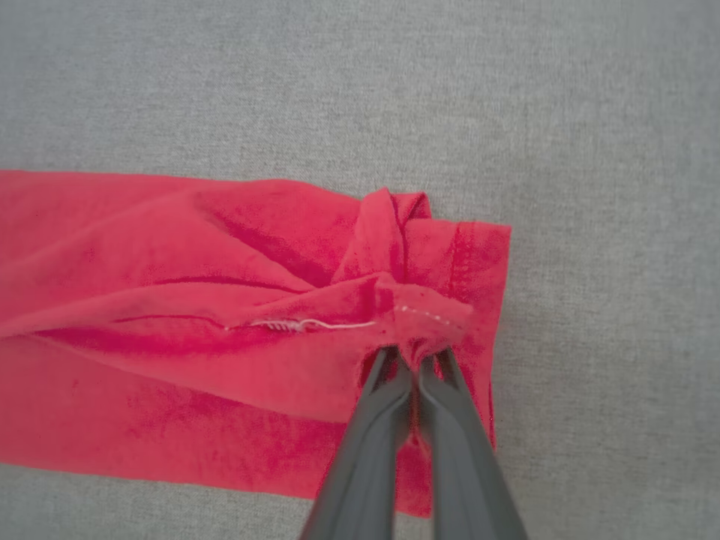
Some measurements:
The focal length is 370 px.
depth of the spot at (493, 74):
16.7 centimetres
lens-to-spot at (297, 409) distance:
13.8 centimetres
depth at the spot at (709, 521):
11.5 centimetres
